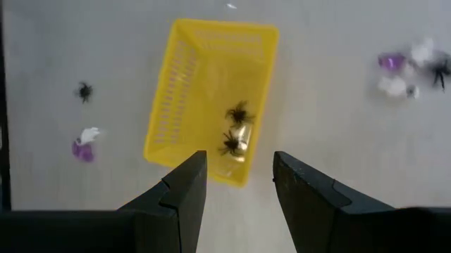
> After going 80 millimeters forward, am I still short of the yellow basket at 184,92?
Yep
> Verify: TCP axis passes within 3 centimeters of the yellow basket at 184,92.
Nope
